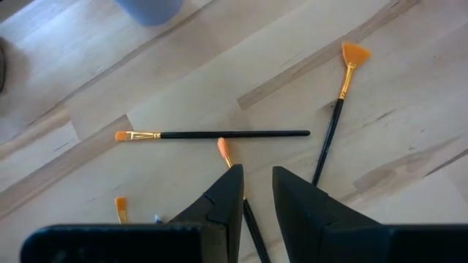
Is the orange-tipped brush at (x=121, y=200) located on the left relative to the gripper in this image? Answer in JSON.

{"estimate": true}

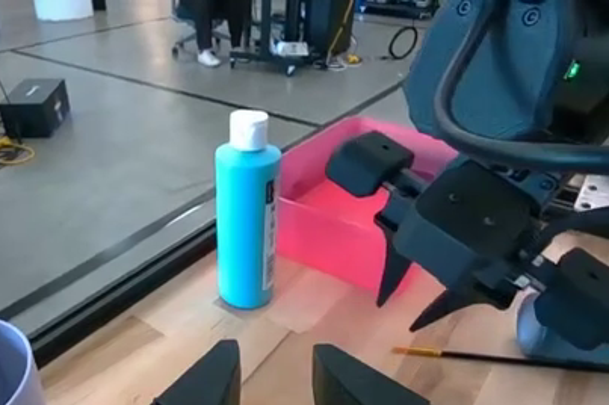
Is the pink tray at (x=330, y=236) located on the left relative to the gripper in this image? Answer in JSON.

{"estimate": false}

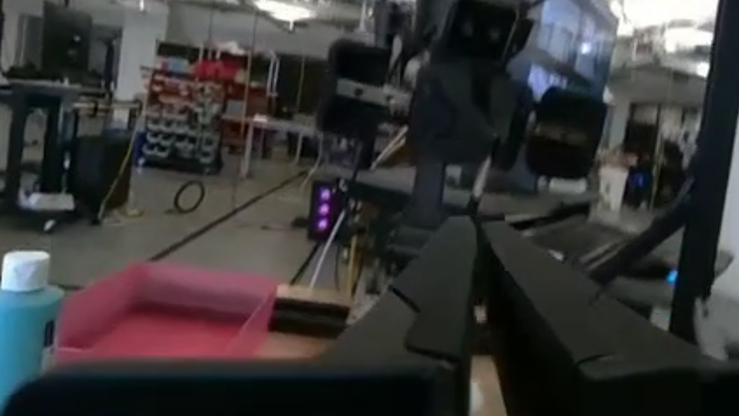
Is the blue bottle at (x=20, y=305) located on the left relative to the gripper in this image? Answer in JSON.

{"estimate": true}

